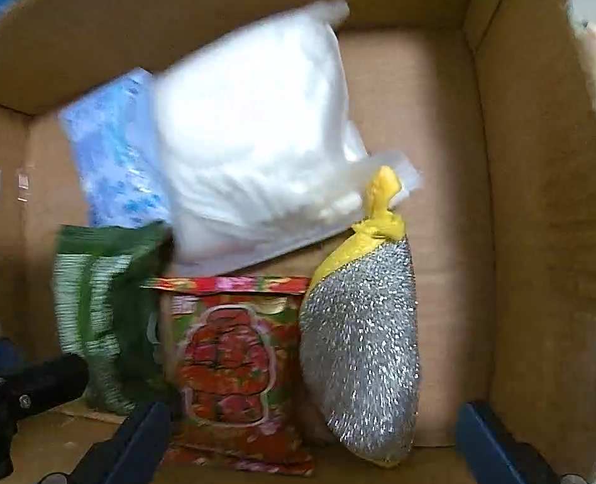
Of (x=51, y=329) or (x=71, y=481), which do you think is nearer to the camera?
(x=71, y=481)

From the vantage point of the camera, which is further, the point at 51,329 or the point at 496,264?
the point at 51,329

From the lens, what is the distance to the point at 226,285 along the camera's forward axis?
0.169m

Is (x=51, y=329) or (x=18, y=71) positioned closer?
(x=18, y=71)

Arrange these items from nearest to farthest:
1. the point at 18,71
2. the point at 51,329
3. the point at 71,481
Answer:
1. the point at 71,481
2. the point at 18,71
3. the point at 51,329

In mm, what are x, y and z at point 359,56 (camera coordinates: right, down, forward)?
(29, -93, 176)

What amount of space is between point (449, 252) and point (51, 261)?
0.751ft

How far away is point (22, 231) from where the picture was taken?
0.709 ft

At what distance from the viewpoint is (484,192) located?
0.549ft

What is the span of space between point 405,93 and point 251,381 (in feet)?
0.500

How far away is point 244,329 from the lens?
167mm

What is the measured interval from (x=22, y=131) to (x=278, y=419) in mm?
248

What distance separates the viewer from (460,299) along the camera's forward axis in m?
0.168

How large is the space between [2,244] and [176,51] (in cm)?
16.8

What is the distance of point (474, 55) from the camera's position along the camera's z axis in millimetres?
163

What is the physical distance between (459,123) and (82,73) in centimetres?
20.0

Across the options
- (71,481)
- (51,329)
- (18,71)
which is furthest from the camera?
(51,329)

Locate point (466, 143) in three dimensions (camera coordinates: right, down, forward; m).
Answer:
(0.079, -0.049, 0.168)

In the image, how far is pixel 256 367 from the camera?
166 mm

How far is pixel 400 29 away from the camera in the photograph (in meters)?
0.170

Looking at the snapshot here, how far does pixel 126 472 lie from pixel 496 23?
0.204 metres

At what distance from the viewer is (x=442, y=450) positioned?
0.164 meters

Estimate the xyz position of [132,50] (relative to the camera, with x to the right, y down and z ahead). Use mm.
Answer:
(-83, -100, 168)
